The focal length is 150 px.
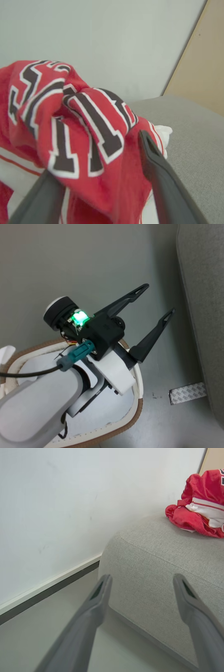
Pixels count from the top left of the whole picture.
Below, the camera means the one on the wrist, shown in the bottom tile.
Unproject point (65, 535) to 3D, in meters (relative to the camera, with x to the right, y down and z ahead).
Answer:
(-0.161, -0.088, 0.579)

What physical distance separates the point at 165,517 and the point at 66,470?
1.062ft

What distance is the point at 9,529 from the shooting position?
0.439m

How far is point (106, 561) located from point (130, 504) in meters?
0.476

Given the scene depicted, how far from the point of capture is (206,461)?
1288 millimetres

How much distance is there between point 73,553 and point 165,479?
2.436 ft

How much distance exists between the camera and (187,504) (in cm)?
38.0

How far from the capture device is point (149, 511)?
0.981 metres

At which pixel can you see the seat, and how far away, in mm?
[220,572], 282 mm

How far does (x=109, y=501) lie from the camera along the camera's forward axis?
666 mm

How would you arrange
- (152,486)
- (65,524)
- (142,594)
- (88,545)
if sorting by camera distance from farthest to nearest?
(152,486), (88,545), (65,524), (142,594)

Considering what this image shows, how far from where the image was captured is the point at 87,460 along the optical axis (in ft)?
1.667

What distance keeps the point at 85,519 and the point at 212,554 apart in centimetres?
46.4

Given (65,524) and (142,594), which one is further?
(65,524)

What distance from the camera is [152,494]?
89.9cm

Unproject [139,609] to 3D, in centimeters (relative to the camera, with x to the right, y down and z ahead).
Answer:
(7.3, 13.2, 39.0)

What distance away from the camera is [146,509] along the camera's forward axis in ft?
3.061

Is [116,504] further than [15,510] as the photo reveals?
Yes
